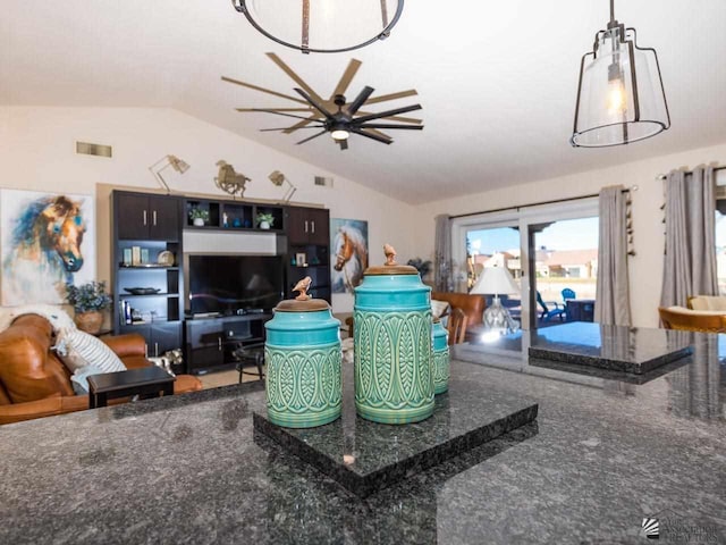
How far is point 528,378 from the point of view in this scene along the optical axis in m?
1.15

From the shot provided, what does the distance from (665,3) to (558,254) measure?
3.34 meters

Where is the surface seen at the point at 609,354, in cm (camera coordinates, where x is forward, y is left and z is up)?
(129, -77, -26)

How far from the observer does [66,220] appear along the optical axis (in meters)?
4.39

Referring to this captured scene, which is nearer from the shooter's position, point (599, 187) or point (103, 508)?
point (103, 508)

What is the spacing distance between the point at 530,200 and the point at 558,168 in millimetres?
667

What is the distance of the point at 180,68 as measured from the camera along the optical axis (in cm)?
393

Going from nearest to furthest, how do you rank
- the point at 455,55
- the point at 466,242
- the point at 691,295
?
the point at 455,55, the point at 691,295, the point at 466,242

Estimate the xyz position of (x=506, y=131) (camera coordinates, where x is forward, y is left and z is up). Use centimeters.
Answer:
(425, -149, 146)

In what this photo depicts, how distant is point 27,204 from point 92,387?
3.65 meters

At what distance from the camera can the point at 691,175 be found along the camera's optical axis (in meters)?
4.14

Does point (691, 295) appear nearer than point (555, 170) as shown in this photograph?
Yes

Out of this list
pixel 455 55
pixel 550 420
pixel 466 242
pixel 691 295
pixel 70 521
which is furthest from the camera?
pixel 466 242

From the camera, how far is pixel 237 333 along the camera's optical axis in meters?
5.26

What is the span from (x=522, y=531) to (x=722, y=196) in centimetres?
503

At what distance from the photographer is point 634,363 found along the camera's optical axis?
1.18 meters

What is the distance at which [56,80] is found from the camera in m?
3.75

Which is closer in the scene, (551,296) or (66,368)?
(66,368)

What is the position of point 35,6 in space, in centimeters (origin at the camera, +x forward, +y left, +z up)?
(272, 218, 177)

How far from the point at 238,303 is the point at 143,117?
8.15 ft

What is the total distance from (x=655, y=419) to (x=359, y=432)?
60 cm

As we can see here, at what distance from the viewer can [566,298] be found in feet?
17.8

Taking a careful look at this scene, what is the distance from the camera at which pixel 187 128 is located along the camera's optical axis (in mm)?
5141
